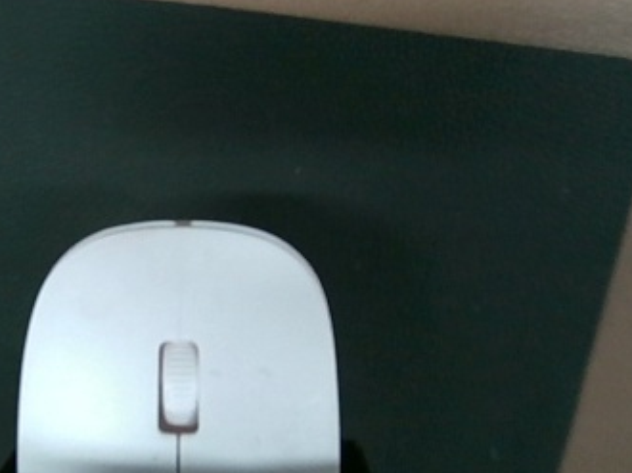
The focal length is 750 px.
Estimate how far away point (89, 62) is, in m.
0.175
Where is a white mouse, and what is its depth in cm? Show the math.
Pixel: (179, 385)
Opposite edges: (18, 446), (338, 446)
Apparent size = 338 - 18 = 320 px
Actual size ≈ 5.5 cm
Depth = focal length · actual size / apparent size = 750 · 5.5 / 320 = 12.9 cm
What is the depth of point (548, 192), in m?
0.186
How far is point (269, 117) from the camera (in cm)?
17.9
